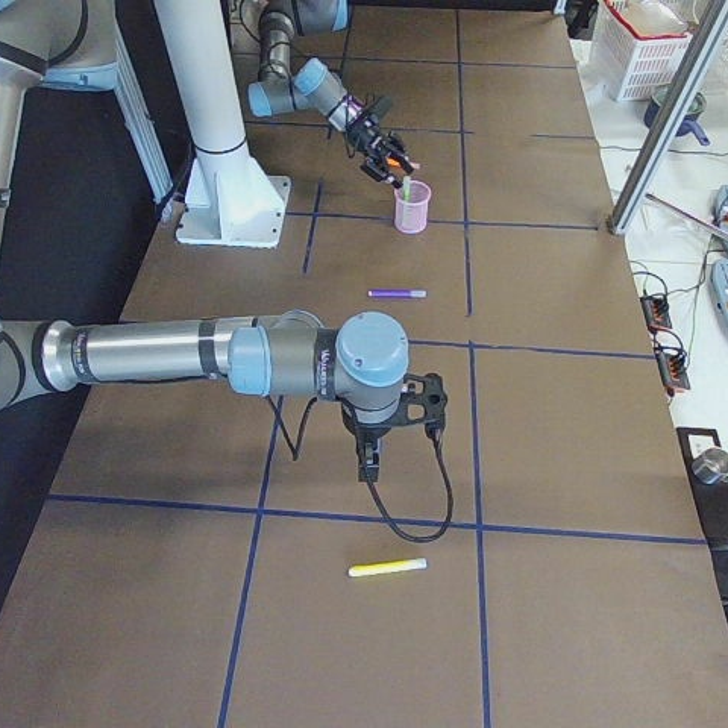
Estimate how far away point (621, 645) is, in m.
0.898
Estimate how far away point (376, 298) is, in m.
1.311
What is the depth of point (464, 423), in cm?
112.7
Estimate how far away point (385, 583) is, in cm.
95.2
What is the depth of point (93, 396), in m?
1.153
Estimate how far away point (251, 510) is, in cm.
102.4
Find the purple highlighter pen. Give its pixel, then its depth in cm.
(372, 293), 132.1 cm
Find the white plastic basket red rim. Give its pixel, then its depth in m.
(639, 47), 1.804 m
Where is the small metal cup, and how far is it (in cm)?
(713, 464), 109.1 cm
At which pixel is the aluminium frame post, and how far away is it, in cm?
(687, 78), 110.0 cm
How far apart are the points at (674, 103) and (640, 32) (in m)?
0.874
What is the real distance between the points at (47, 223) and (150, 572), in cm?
70.3
